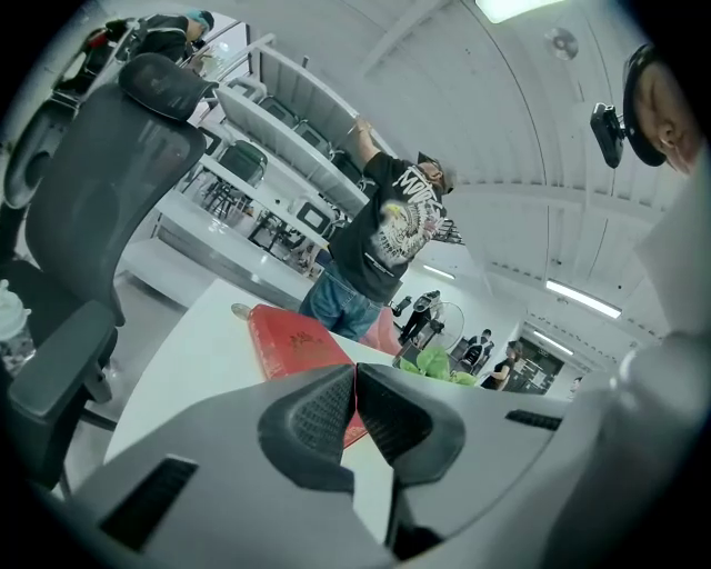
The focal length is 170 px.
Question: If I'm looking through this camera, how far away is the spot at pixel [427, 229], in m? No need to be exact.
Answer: 0.77 meters.

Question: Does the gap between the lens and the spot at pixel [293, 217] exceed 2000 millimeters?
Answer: No.

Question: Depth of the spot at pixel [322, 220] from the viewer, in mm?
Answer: 1229 millimeters.

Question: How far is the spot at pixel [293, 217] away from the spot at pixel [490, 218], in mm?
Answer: 2844 millimeters.

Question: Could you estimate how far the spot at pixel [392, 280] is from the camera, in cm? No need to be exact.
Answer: 82 centimeters.

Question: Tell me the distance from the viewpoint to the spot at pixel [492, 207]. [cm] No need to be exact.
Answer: 196 centimeters.

